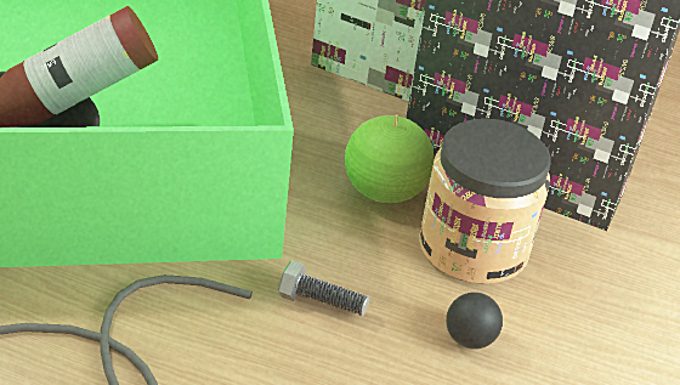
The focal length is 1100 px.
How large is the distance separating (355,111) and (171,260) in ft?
0.83

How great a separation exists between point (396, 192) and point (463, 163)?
0.306 feet

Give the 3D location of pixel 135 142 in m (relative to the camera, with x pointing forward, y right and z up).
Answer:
(0.739, -0.137, 0.033)

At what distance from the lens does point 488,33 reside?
836mm

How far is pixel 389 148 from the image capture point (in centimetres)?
84.6

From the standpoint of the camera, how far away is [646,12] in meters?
0.77

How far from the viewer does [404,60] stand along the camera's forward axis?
0.98m

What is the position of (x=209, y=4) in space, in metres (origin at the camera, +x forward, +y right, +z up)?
(1.096, -0.129, 0.187)

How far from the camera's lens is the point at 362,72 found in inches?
39.78

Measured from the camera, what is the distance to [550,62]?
0.83 meters

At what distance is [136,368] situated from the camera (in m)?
0.73

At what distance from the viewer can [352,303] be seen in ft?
2.55
